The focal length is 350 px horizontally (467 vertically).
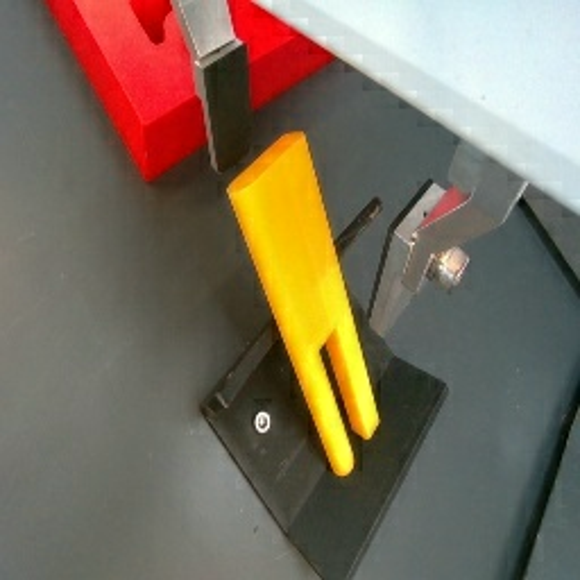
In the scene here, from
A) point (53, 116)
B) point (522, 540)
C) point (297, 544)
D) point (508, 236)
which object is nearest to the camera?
point (297, 544)

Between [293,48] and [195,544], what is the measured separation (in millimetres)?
247

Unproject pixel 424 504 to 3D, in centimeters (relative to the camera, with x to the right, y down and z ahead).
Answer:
(10.1, 11.4, 25.0)

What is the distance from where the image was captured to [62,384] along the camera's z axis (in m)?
0.194

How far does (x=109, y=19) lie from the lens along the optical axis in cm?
19.6

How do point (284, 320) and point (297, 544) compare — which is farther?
point (297, 544)

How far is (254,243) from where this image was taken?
0.490 ft

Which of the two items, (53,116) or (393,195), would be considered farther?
(393,195)

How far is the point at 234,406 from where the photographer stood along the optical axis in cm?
21.4

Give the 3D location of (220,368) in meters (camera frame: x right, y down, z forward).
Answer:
(-0.039, 0.037, 0.224)

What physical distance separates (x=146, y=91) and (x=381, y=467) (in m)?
0.213

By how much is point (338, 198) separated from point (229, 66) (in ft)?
0.512

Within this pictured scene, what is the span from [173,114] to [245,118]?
6.5cm

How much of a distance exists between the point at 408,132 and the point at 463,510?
241 millimetres

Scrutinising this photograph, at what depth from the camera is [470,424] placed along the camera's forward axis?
276 millimetres

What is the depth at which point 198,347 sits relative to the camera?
22.2cm

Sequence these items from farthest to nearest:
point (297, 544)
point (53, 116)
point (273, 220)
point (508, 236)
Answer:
point (508, 236) > point (53, 116) > point (297, 544) > point (273, 220)

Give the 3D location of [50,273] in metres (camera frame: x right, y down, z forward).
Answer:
(-0.135, -0.007, 0.204)

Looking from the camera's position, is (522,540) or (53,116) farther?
(522,540)

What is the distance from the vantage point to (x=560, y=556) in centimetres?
25.2

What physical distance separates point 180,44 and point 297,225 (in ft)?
0.395

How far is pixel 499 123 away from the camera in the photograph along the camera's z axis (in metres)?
0.055

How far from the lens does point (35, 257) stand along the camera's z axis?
0.203 meters
